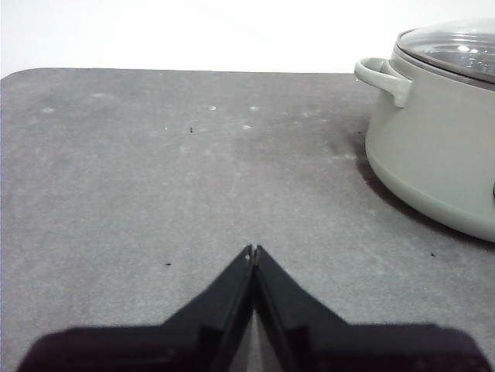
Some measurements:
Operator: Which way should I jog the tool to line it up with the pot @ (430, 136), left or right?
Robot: right
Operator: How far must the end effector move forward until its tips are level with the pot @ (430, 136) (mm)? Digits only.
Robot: 175
